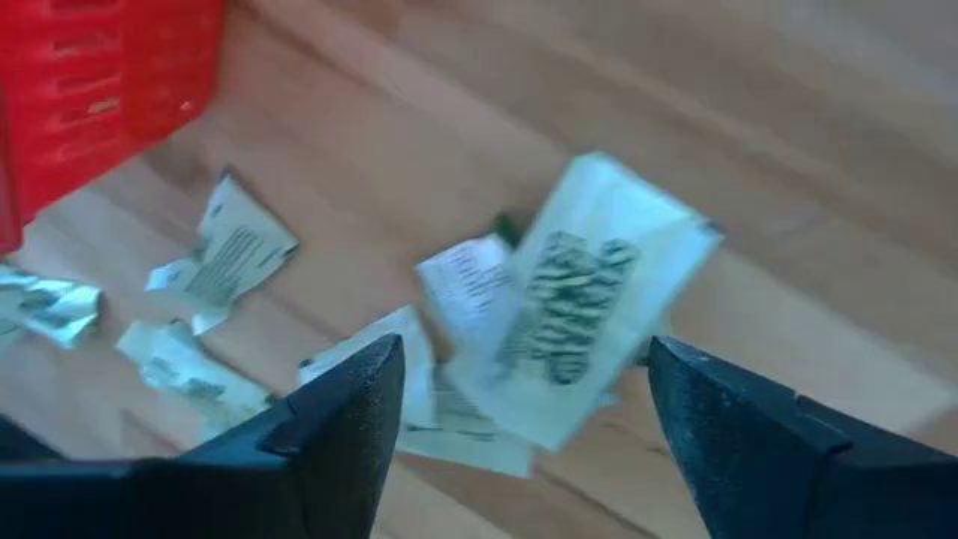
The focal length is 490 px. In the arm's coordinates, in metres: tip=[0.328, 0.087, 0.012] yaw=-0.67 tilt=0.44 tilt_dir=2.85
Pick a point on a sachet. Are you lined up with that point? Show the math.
Sachet: pixel (577, 324)
Where the gripper would land: (534, 351)
Offset right in the picture ≈ 0.007 m
Offset up in the picture ≈ 0.008 m
Picture right, in the arm's axes = (cos(yaw), sin(yaw)) = (cos(-0.67), sin(-0.67)) = (0.784, -0.621)
Picture up, in the arm's axes = (-sin(yaw), cos(yaw)) = (0.621, 0.784)
Move = offset right × picture right + offset up × picture up = 0.007 × (0.784, -0.621) + 0.008 × (0.621, 0.784) = (0.010, 0.002) m
New position = tip + move = (0.328, 0.087) + (0.010, 0.002) = (0.338, 0.089) m
Distance to move = √(0.010² + 0.002²) = 0.010 m
Lined up (within 0.02 m)? 0.010 < 0.02, so yes
